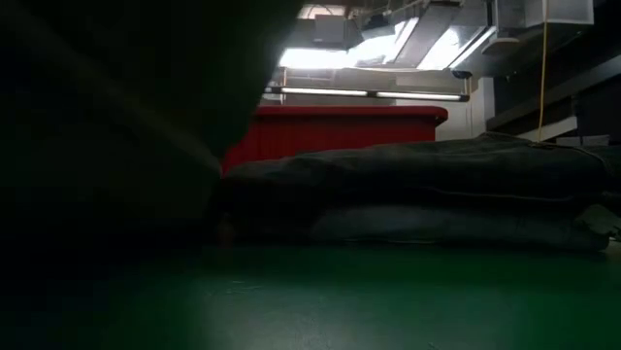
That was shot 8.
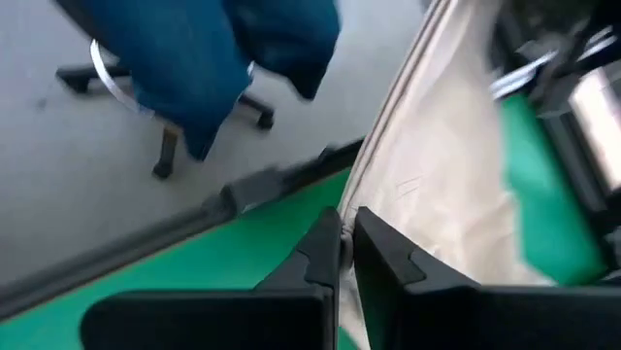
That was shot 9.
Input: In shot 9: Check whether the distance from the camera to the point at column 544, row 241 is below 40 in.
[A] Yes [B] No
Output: A
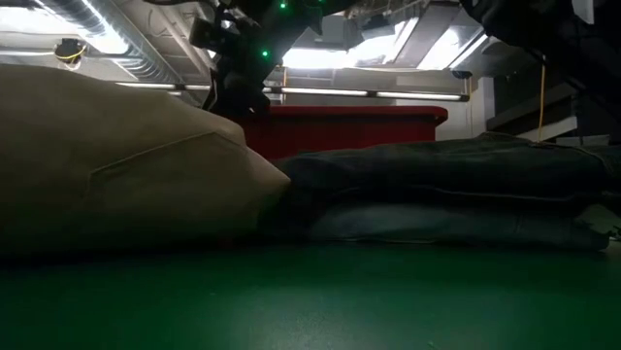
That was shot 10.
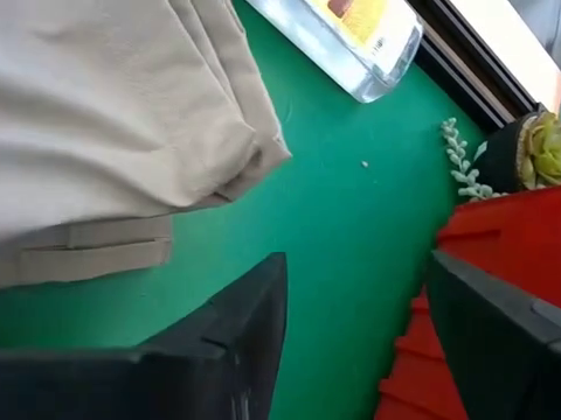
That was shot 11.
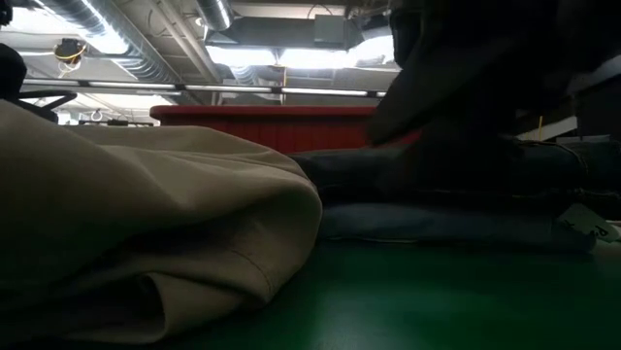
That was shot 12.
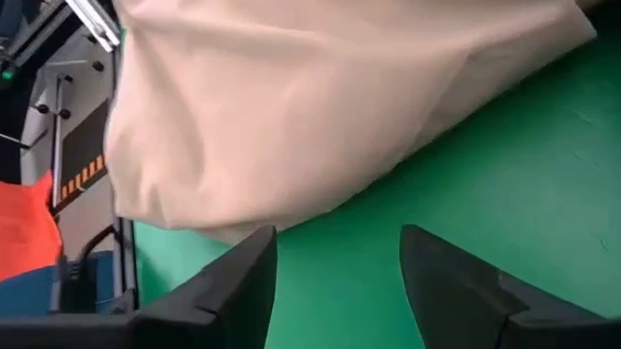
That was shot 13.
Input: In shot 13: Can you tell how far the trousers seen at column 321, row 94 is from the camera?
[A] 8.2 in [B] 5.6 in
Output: B
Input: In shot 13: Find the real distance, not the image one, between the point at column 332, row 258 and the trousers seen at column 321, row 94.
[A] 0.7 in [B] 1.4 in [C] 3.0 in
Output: C
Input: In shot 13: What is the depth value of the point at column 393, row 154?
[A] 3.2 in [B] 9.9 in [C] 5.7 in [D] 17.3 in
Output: C
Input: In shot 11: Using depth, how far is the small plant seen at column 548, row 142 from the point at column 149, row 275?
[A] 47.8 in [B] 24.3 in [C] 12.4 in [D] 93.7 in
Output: C
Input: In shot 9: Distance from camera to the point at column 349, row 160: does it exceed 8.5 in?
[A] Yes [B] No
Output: A
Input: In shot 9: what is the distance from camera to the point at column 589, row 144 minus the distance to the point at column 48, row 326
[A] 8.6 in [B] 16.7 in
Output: A
